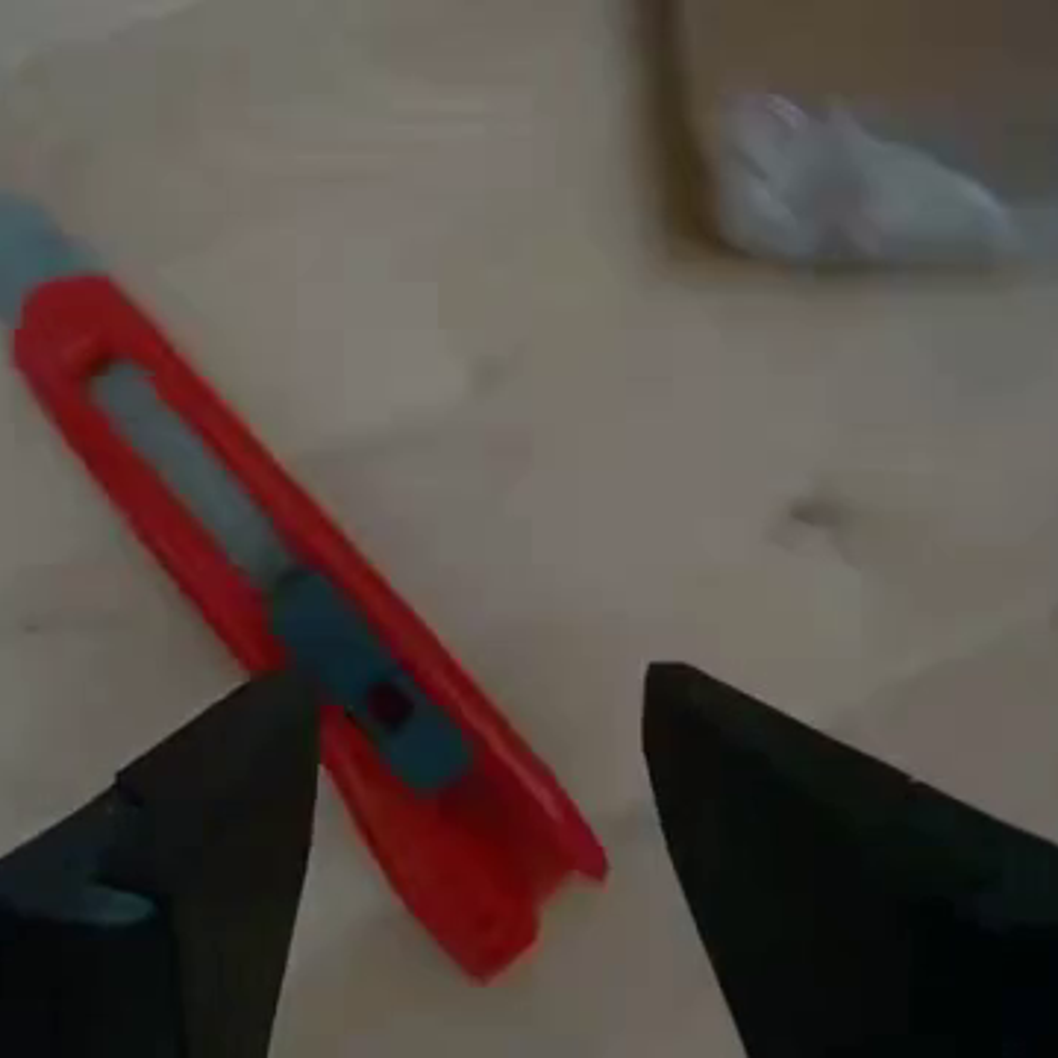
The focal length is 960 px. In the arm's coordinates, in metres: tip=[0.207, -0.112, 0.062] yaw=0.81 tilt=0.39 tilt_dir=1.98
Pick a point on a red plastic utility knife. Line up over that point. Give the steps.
Red plastic utility knife: pixel (289, 574)
Where the gripper would land: (408, 650)
Offset right in the image ~ -0.020 m
Offset up in the image ~ 0.013 m
Image right, in the arm's axes = (cos(yaw), sin(yaw)) = (cos(0.81), sin(0.81)) = (0.689, 0.724)
Image up, in the arm's axes = (-sin(yaw), cos(yaw)) = (-0.724, 0.689)
Move = offset right * image right + offset up * image up = -0.020 * (0.689, 0.724) + 0.013 * (-0.724, 0.689) = (-0.023, -0.006) m
Goal = tip + move = (0.207, -0.112) + (-0.023, -0.006) = (0.184, -0.118) m
Distance to move = sqrt((-0.023)**2 + (-0.006)**2) = 0.024 m
Lined up to begin with (within 0.02 m)? 0.024 >= 0.02, so no
